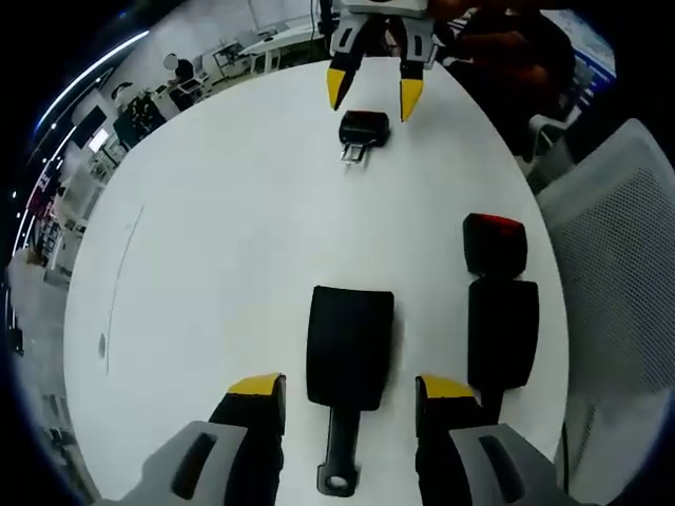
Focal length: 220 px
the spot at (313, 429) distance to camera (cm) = 12.9
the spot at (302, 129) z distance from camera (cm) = 24.1
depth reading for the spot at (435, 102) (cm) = 24.4
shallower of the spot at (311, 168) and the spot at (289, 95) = spot at (311, 168)
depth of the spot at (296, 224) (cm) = 18.9
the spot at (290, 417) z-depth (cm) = 13.4
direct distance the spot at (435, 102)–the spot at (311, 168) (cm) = 21.9
